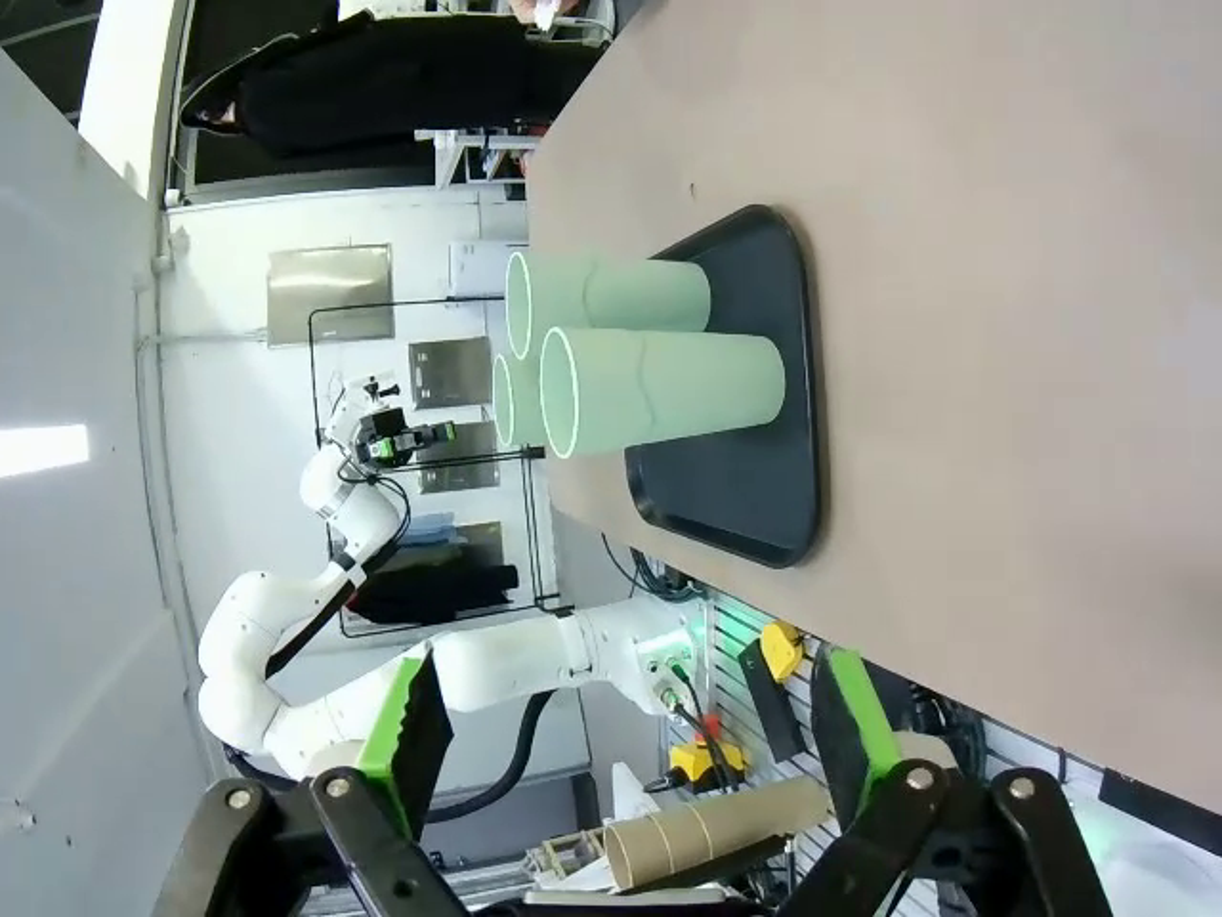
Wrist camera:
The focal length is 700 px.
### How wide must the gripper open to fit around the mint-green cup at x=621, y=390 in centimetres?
Around 7.1 cm

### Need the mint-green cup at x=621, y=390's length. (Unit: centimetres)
Around 17.3 cm

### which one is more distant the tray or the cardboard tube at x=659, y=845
The cardboard tube

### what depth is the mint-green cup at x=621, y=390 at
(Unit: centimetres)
Around 43.0 cm

